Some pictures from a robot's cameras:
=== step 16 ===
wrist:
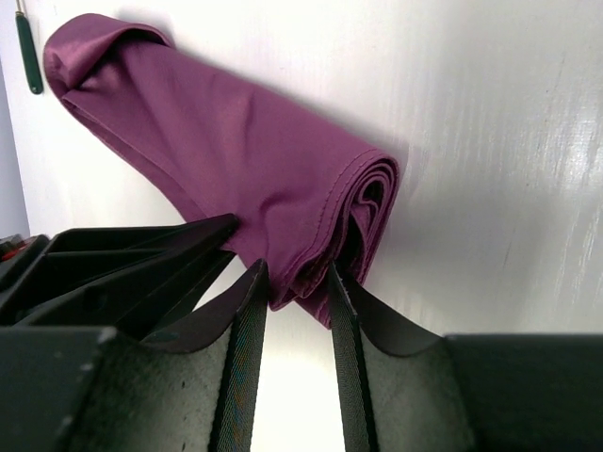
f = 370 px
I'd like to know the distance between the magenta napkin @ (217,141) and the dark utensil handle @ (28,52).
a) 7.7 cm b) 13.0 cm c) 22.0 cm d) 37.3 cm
d

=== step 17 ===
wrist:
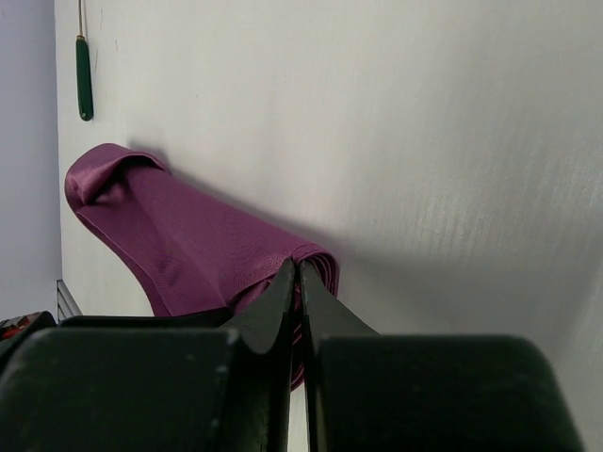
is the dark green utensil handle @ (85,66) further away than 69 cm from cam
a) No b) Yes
a

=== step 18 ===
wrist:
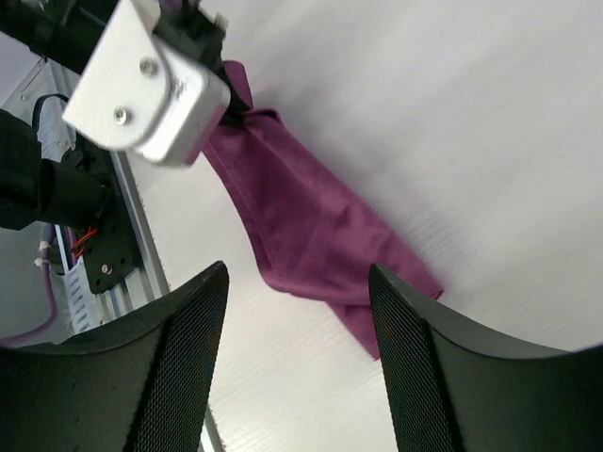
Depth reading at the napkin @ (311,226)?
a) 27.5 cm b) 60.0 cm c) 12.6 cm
a

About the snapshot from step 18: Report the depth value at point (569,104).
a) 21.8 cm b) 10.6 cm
a

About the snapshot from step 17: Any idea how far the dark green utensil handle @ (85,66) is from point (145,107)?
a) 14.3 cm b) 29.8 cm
a

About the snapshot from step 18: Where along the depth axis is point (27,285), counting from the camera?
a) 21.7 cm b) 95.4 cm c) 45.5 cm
c

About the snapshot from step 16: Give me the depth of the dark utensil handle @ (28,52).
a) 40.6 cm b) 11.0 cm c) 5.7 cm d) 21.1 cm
a

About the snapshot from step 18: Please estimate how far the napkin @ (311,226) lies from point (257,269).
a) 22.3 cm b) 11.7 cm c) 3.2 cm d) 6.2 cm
d

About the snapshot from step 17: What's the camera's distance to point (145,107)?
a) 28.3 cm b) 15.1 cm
a

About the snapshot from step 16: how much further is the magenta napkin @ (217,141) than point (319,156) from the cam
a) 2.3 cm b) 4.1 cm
b

